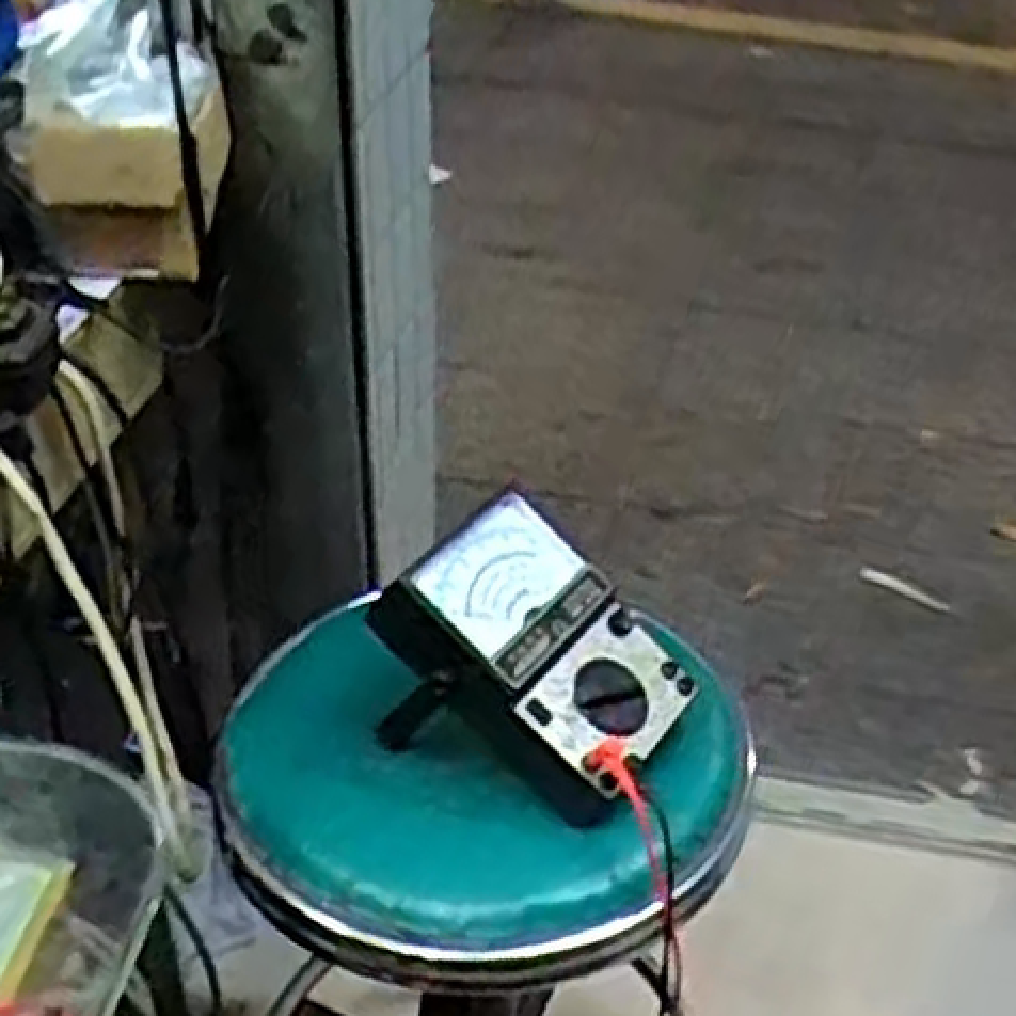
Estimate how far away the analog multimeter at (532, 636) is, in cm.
77.5
